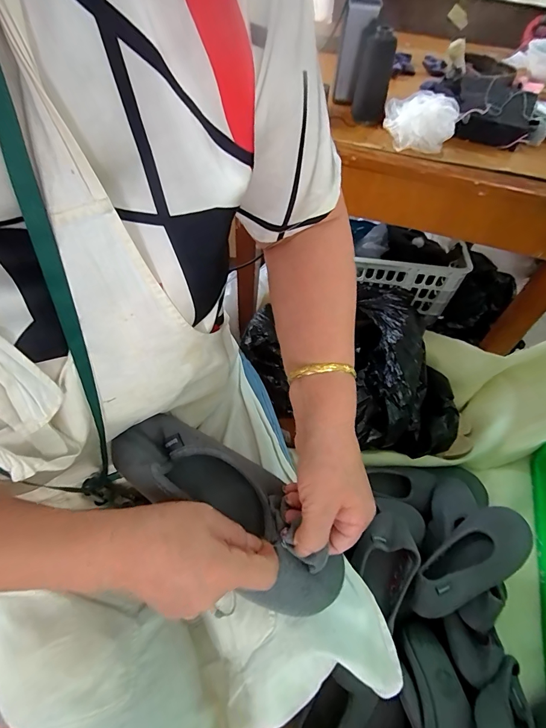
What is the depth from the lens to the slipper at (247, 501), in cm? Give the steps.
Edge pixels: (142, 421), (329, 605)
True size across the view ≈ 23.3 cm
Apparent size = sqrt((329 - 142)^2 + (605 - 421)^2) = 262 px
Focal length ≈ 370 px
Depth = focal length * true size / apparent size = 370 * 23.3 / 262 = 32.9 cm
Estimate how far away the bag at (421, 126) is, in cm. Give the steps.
Edge pixels: (383, 120), (458, 120)
True size across the view ≈ 10.8 cm
Apparent size = 458 - 383 = 75 px
Depth = focal length * true size / apparent size = 370 * 10.8 / 75 = 53.3 cm
